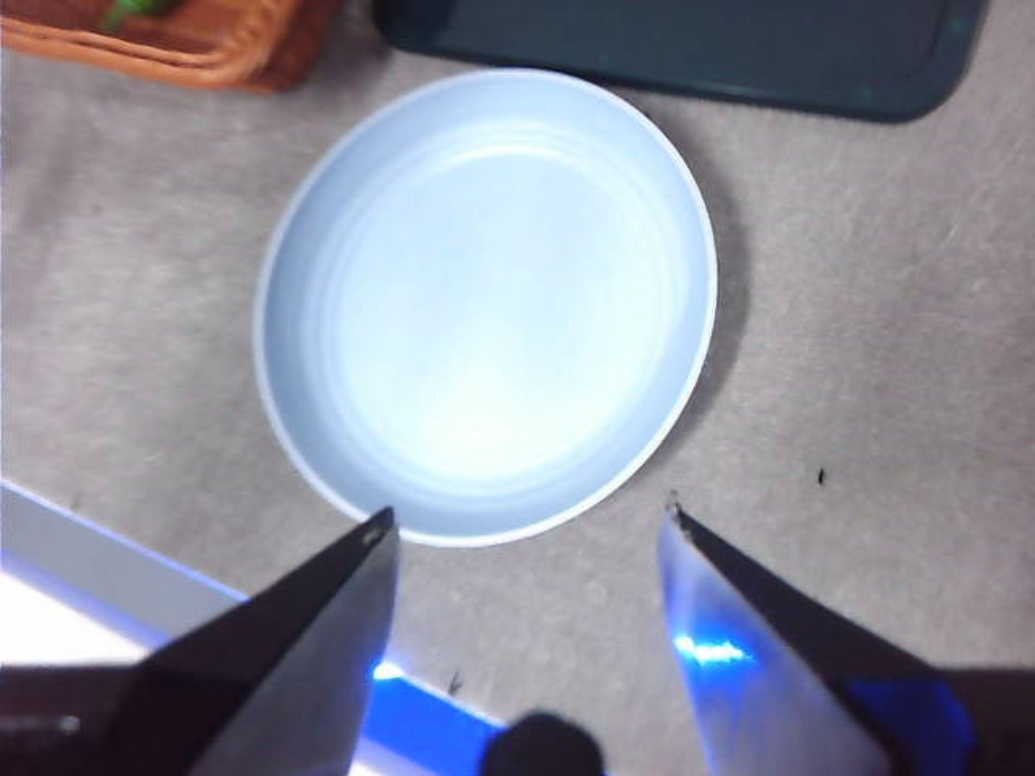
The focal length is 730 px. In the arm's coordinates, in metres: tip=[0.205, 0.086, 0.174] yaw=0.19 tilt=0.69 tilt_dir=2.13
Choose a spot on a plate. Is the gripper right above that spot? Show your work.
Plate: pixel (487, 298)
Where the gripper would land: (653, 576)
Gap right in the image ≈ -0.068 m
Gap up in the image ≈ 0.118 m
Image right, in the arm's axes = (cos(yaw), sin(yaw)) = (cos(0.19), sin(0.19)) = (0.982, 0.189)
Image up, in the arm's axes = (-sin(yaw), cos(yaw)) = (-0.189, 0.982)
Move = gap right × image right + gap up × image up = -0.068 × (0.982, 0.189) + 0.118 × (-0.189, 0.982) = (-0.089, 0.103) m
New position = tip + move = (0.205, 0.086) + (-0.089, 0.103) = (0.116, 0.189) m
Distance to move = √((-0.089)² + 0.103²) = 0.136 m
Lined up (within 0.02 m)? 0.136 ≥ 0.02, so no
